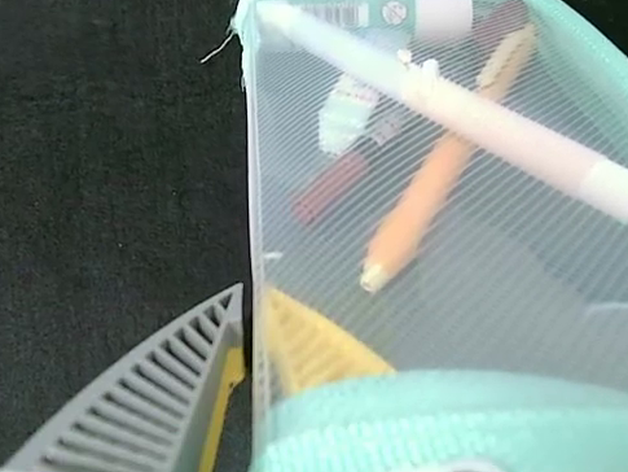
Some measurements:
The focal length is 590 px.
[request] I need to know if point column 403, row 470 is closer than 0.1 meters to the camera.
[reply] yes
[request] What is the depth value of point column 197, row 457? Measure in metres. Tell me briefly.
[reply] It's about 0.086 meters away.
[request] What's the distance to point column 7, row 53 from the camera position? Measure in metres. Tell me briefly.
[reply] Looks like 0.289 meters.
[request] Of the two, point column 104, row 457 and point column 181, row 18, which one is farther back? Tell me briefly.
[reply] The more distant is point column 181, row 18.
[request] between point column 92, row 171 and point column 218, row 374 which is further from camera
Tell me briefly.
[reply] point column 92, row 171
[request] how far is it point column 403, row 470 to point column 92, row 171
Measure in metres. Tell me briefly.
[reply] Roughly 0.258 meters.
